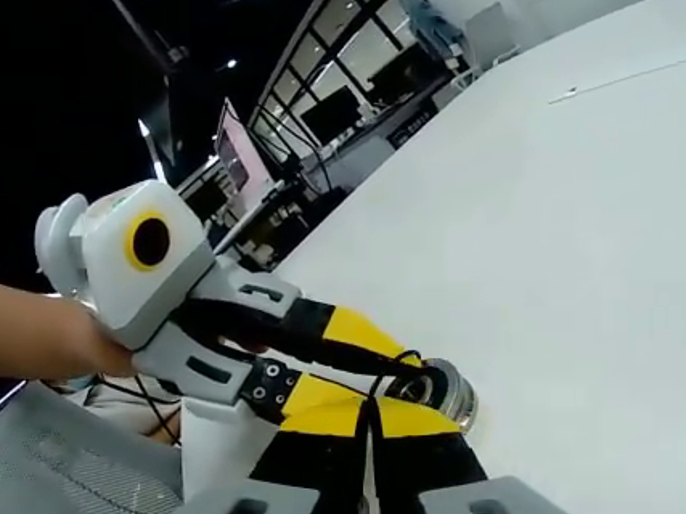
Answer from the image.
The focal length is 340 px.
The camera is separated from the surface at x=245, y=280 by 7.2 inches.
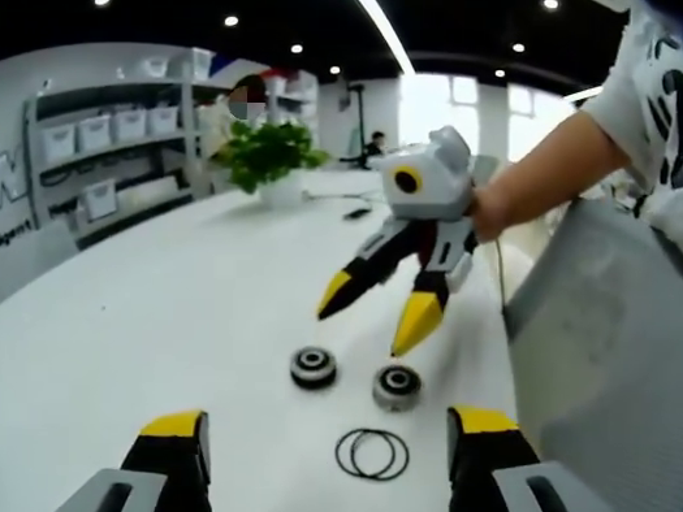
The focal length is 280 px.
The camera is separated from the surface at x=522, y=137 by 149.0 inches.
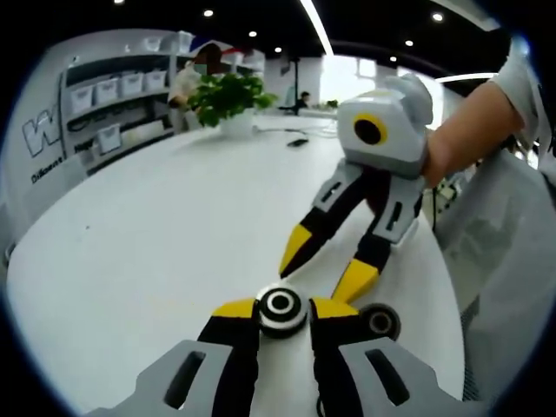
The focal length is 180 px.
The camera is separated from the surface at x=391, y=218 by 4.8 inches.
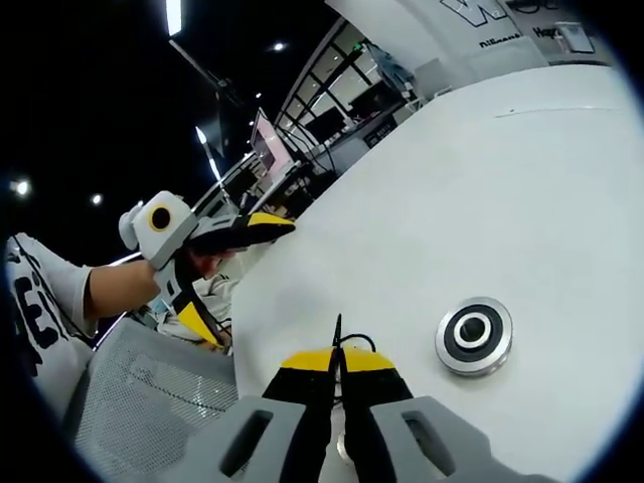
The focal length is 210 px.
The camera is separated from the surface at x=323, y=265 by 11.2 inches.
